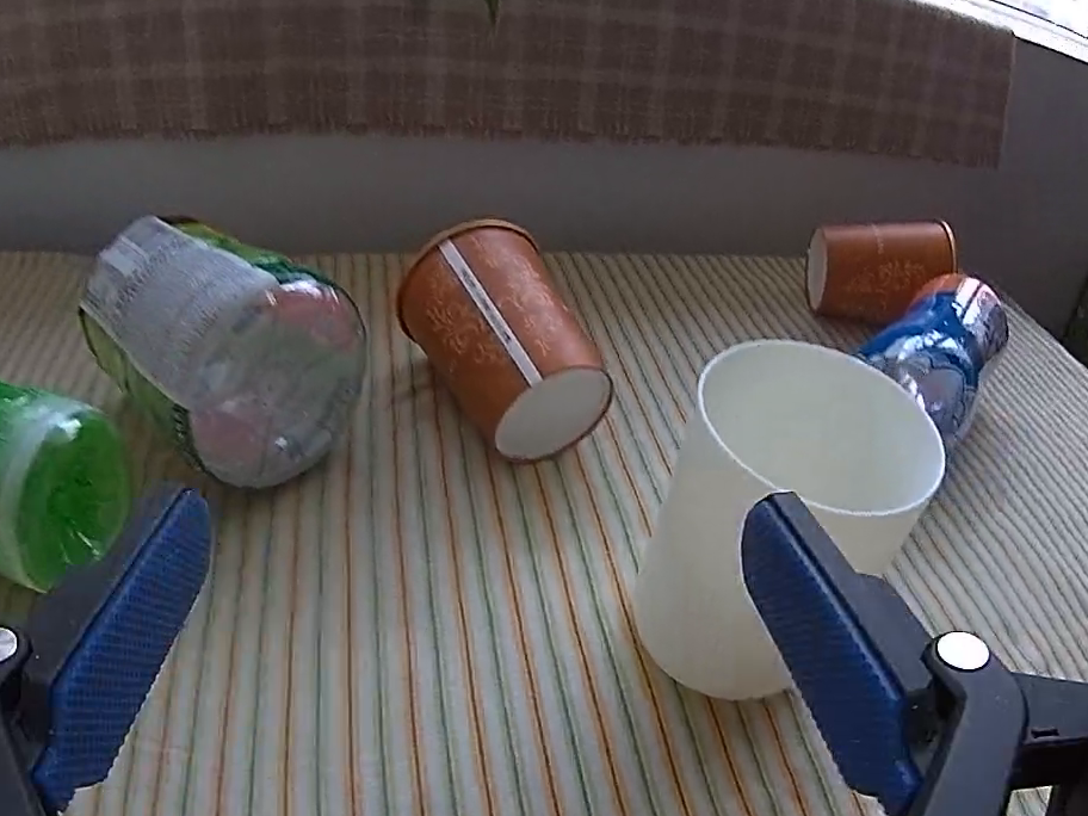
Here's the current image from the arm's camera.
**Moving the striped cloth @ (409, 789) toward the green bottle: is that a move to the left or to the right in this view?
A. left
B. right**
A

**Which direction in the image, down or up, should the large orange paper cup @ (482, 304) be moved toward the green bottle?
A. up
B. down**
B

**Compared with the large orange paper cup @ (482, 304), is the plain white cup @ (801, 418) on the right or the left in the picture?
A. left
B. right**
B

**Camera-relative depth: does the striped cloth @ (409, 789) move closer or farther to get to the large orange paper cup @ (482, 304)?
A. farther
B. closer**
A

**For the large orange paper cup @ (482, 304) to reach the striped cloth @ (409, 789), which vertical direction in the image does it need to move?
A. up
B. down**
B

